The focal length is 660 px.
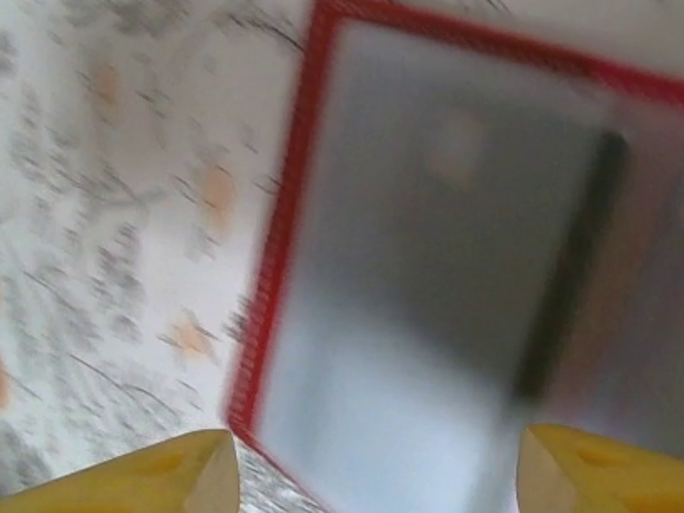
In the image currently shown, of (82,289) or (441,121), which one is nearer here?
(441,121)

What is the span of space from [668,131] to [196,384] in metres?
0.138

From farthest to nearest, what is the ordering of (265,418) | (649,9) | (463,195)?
(265,418) → (463,195) → (649,9)

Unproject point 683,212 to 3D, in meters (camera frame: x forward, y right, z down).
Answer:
(0.092, 0.050, -0.006)

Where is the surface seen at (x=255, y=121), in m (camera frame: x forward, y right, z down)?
(0.152, -0.020, -0.032)

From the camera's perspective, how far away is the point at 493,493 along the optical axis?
12.4 centimetres

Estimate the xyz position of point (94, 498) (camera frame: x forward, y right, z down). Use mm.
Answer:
(74, -27, 26)

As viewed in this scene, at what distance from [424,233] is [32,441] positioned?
0.716 ft

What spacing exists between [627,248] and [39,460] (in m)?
0.251

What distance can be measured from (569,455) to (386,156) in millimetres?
67

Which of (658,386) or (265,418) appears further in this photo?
(265,418)

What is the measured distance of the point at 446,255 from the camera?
0.400 feet

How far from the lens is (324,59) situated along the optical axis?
134 millimetres

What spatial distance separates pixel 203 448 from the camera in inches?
3.36

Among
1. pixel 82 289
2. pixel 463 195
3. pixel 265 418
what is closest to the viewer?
pixel 463 195

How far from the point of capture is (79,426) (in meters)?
0.240

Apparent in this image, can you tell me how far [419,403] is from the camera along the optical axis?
0.132m

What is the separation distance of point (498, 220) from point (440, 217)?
0.040ft

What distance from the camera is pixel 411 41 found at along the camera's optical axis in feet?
0.390

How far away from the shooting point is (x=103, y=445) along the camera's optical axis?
230mm

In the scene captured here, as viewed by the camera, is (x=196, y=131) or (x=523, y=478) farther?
(x=196, y=131)

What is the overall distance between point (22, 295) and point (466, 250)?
203mm

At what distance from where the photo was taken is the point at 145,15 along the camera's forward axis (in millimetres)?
175
